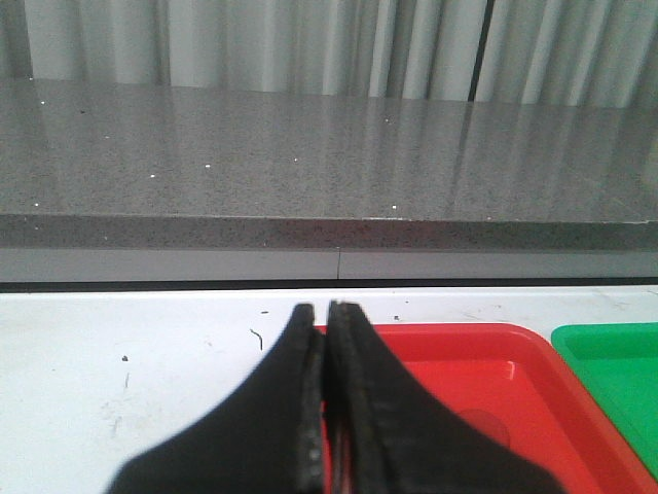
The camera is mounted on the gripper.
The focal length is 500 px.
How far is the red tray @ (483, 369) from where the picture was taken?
49.7cm

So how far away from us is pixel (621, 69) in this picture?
125.6cm

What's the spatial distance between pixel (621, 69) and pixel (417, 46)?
53.2cm

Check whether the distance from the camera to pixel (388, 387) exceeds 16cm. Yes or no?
No

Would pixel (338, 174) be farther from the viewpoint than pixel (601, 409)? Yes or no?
Yes

